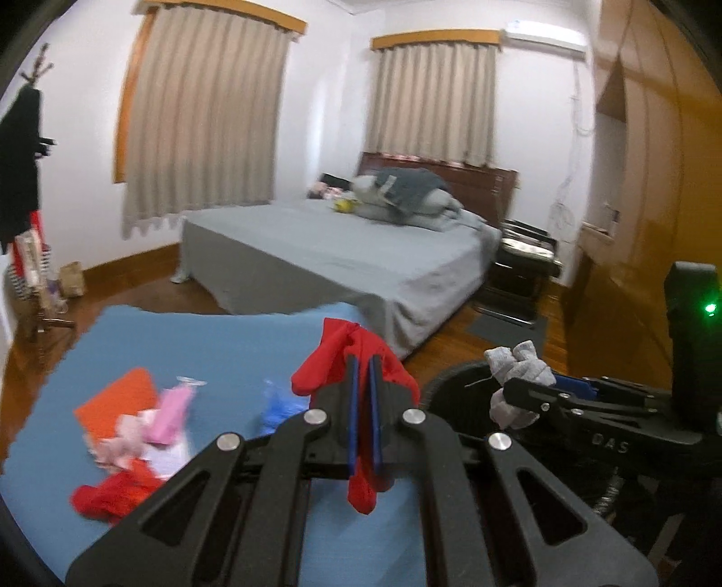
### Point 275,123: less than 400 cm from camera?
yes

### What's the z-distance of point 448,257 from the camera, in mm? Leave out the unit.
1317

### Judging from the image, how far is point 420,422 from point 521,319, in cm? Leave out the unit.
201.2

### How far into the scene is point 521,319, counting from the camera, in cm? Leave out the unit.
175.0

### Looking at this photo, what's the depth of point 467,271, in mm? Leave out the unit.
1597

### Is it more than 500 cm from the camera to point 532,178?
no

